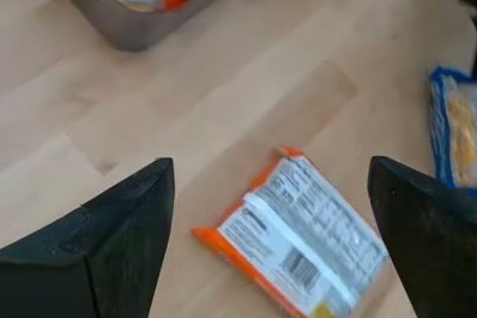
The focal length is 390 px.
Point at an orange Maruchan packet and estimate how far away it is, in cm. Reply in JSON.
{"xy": [293, 234], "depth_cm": 30.3}
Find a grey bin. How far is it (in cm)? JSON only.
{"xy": [133, 29], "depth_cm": 28.5}
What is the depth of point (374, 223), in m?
0.367
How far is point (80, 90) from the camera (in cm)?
30.6
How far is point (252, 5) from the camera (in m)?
0.390
